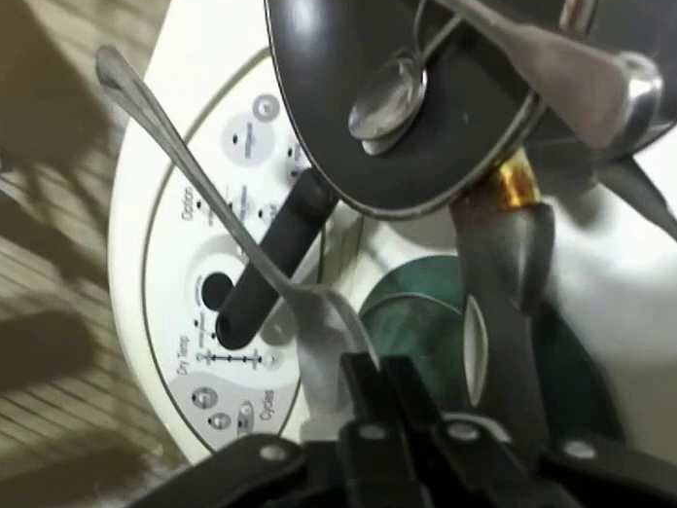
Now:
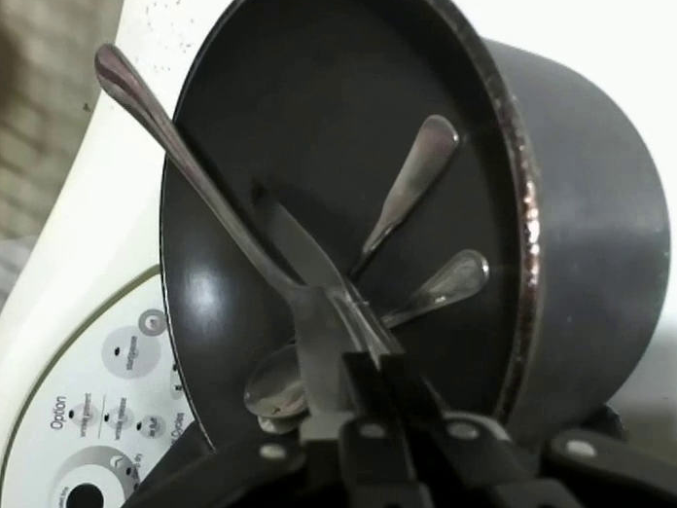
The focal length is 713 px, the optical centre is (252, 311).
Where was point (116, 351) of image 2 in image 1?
[234, 139]
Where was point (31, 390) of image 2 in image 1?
[162, 184]
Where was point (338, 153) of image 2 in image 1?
out of view
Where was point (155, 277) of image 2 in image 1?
[265, 61]
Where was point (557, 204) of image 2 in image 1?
out of view
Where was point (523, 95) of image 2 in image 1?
out of view
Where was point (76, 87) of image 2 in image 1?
out of view
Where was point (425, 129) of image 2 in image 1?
out of view
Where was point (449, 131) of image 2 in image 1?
out of view
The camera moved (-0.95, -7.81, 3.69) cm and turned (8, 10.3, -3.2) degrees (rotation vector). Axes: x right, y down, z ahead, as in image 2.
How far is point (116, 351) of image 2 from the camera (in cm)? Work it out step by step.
In image 1: (234, 139)
Lens distortion: small
Without the rotation = (234, 139) rotated by (-8, -10.3, 3.2) degrees = (113, 235)
Parallax in y = 235 − 351 = -116 px
Pixels from centre = 235 − 311 = -76 px
Depth = (focal length × move down − pixels from centre × move ahead) ÷ parallax = (713 × (-7.81) − (-76) × 3.69) ÷ (-116) = (-5568.53 − (-280.44)) ÷ (-116) = -5288.09 ÷ (-116) = 45.6 cm
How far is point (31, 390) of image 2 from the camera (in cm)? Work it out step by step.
In image 1: (162, 184)
Lens distortion: small
Without the rotation = (162, 184) rotated by (-8, -10.3, 3.2) degrees = (34, 274)
Parallax in y = 274 − 390 = -116 px
Pixels from centre = 274 − 311 = -37 px
Depth = (focal length × move down − pixels from centre × move ahead) ÷ parallax = (713 × (-7.81) − (-37) × 3.69) ÷ (-116) = (-5568.53 − (-136.53)) ÷ (-116) = -5432 ÷ (-116) = 46.8 cm
